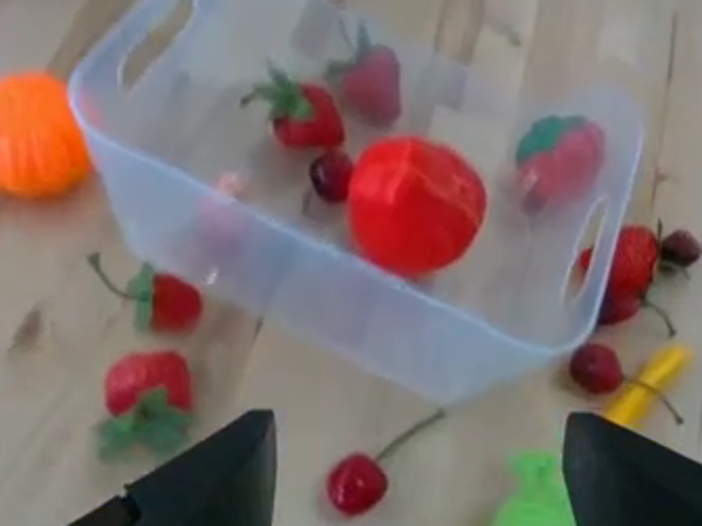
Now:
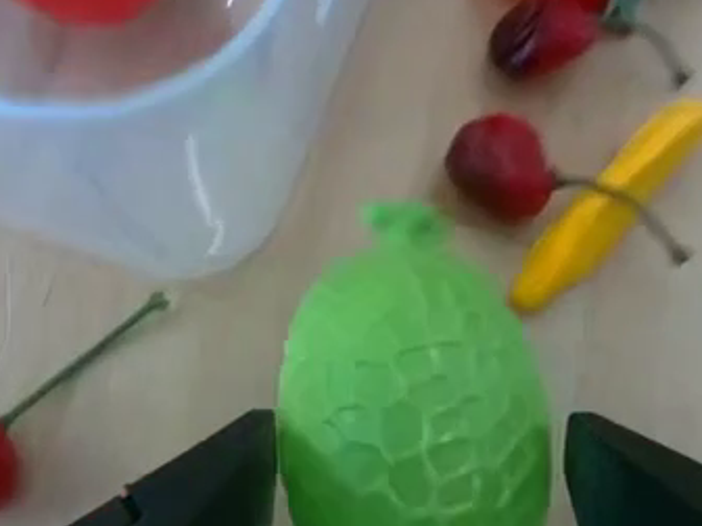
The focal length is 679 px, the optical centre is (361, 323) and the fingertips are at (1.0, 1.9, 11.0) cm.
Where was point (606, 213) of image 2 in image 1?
[646, 396]
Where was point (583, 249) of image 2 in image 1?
[637, 412]
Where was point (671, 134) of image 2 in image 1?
[671, 362]
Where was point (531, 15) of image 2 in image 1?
[609, 300]
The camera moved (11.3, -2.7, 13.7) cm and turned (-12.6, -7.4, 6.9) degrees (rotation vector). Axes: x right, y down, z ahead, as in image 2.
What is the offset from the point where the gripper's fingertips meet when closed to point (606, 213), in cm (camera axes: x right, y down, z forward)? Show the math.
Same point in image 1: (646, 396)
Lens distortion: small
With the camera's turn undone = (646, 396) rotated by (12.6, 7.4, -6.9) degrees = (756, 203)
Disparity in x = 756 - 606 = 150 px
Pixels from centre = 756 - 361 = 395 px
Depth = (focal length * move right - pixels from centre * move ahead) / disparity = (679 * 11.3 - 395 * 13.7) / 150 = (7672.7 - 5411.5) / 150 = 2261.2 / 150 = 15.1 cm
Right of the camera = (x - centre x) * depth / focal length = (606 - 361) * 15.1 / 679 = 5.4 cm
Down from the camera = (y - centre y) * depth / focal length = (213 - 323) * 15.1 / 679 = -2.4 cm
Offset = (right, down, depth) - fingertips = (5.4, -2.4, 15.1) - (1.0, 1.9, 11.0) = (4.4, -4.3, 4.1) cm
Between the fingers? no
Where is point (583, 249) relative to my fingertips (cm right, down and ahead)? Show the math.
Same point in image 1: (637, 412)
Lens distortion: small
With the camera's turn undone = (637, 412) rotated by (12.6, 7.4, -6.9) degrees = (746, 221)
Disparity in x = 746 - 583 = 163 px
Pixels from centre = 746 - 361 = 385 px
Depth = (focal length * move right - pixels from centre * move ahead) / disparity = (679 * 11.3 - 385 * 13.7) / 163 = (7672.7 - 5274.5) / 163 = 2398.2 / 163 = 14.7 cm
Right of the camera = (x - centre x) * depth / focal length = (583 - 361) * 14.7 / 679 = 4.8 cm
Down from the camera = (y - centre y) * depth / focal length = (249 - 323) * 14.7 / 679 = -1.6 cm
Offset = (right, down, depth) - fingertips = (4.8, -1.6, 14.7) - (1.0, 1.9, 11.0) = (3.8, -3.5, 3.7) cm
Between the fingers? no
